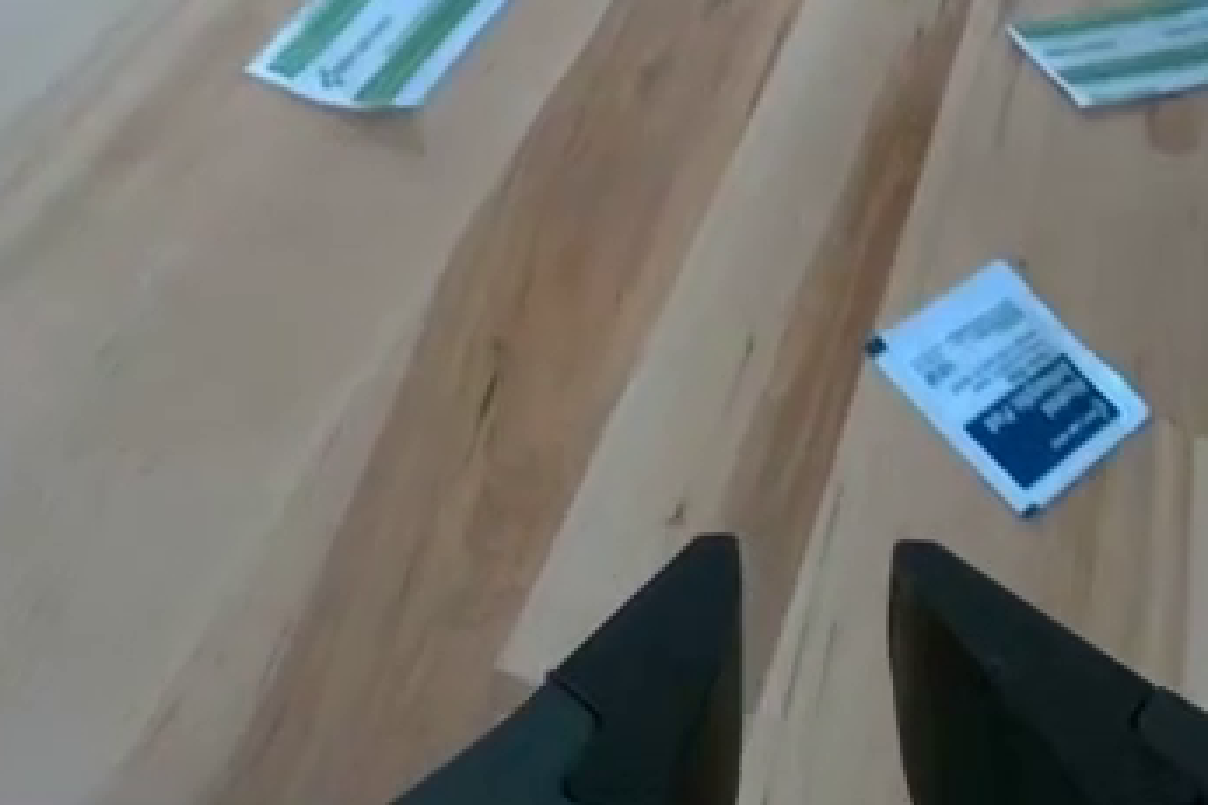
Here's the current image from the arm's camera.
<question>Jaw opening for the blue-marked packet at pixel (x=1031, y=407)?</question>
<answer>2.0 in</answer>
